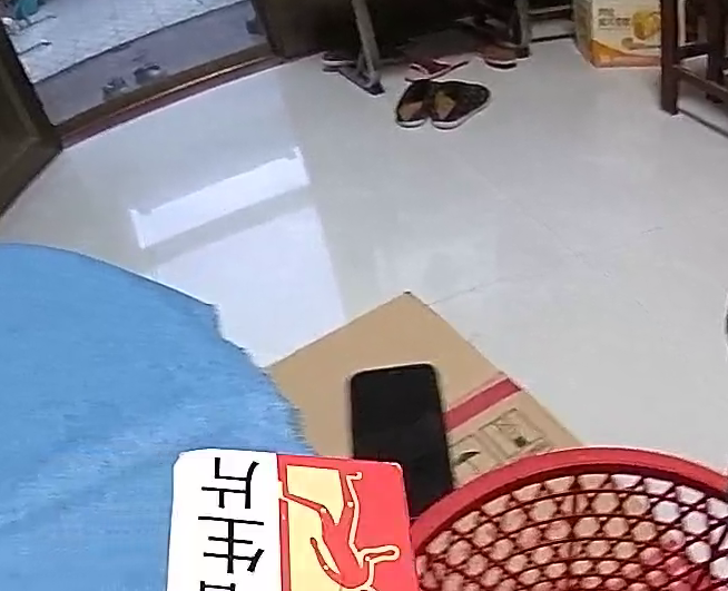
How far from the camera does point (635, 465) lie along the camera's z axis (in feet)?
0.97

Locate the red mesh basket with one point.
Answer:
(598, 515)

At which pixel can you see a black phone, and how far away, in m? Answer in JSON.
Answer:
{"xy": [401, 427], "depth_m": 0.510}

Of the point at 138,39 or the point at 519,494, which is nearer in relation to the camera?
the point at 519,494

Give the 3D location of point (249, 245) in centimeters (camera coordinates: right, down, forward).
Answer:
(-25.9, -12.0, 157.6)

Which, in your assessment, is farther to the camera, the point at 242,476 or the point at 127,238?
the point at 127,238

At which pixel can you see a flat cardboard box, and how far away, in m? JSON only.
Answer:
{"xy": [436, 352], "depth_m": 0.573}

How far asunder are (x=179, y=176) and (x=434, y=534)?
180.3 centimetres

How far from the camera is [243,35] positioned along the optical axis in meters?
2.74

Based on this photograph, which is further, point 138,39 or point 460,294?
point 138,39

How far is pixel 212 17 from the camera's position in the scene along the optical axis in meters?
2.66

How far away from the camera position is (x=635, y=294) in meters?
1.24

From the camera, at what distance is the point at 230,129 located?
2136 mm

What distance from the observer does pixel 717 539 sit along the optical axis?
0.29m

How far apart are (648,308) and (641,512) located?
0.96 m

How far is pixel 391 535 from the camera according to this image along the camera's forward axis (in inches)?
4.87

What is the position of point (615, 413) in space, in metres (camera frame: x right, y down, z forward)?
(0.401, 0.168, 1.028)

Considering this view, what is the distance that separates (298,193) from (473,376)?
123.7 centimetres

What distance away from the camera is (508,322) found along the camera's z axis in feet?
4.02

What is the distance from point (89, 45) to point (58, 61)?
0.14 meters
